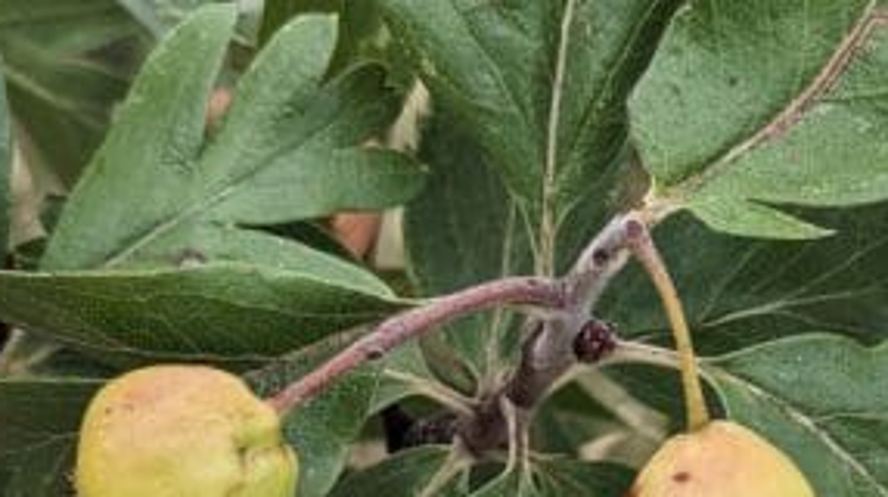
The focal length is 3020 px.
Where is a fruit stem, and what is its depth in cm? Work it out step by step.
Position in the image: (420, 327)
Edge pixels: (268, 399), (557, 281)
Apparent size = sqrt((557 - 268)^2 + (399 - 281)^2) = 312 px
True size ≈ 2.5 cm
Depth = focal length * true size / apparent size = 3020 * 2.5 / 312 = 24.2 cm
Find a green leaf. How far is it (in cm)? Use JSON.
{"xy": [166, 299], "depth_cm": 24.0}
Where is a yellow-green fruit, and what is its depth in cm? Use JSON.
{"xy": [181, 473], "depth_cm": 23.5}
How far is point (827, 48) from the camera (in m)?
0.25
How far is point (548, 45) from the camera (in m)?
0.26
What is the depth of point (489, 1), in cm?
26.0
